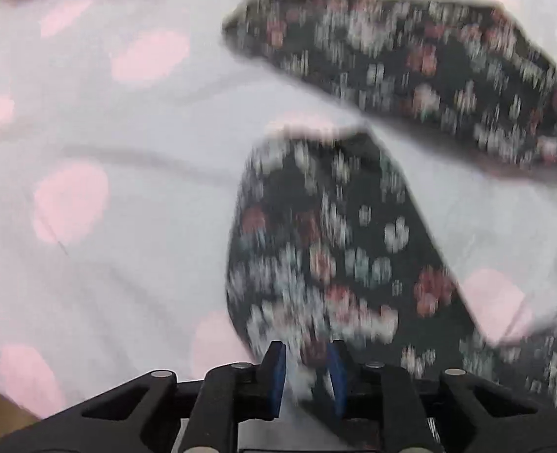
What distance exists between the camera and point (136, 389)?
87 mm

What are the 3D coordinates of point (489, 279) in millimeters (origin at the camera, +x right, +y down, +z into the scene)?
(156, 37, 239)

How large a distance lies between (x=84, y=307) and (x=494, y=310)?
0.294 m

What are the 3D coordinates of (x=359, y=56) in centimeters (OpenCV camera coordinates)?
(6.5, -14.5, 28.2)

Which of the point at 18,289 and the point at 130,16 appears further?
the point at 130,16

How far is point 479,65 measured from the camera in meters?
0.254

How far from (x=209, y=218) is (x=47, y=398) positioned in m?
0.178

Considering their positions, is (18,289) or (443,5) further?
(443,5)

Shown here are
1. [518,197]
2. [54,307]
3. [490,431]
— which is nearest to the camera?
[490,431]

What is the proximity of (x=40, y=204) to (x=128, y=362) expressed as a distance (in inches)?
5.64

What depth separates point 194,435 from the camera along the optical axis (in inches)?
2.57

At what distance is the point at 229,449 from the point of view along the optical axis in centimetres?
6.1

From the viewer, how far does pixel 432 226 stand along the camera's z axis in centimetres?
25.1

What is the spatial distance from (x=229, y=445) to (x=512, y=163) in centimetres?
30.8

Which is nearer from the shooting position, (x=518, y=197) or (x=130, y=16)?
(x=518, y=197)

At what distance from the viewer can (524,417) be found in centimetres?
5.7

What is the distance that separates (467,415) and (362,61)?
11.13 inches

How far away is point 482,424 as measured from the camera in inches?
2.31

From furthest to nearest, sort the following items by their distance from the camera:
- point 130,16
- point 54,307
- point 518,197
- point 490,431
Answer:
point 130,16 → point 518,197 → point 54,307 → point 490,431

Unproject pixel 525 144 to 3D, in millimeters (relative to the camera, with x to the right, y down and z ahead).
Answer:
(207, -76, 256)

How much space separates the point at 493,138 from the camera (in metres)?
0.259

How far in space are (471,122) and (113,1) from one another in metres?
0.380

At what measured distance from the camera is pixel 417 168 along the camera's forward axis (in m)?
0.265
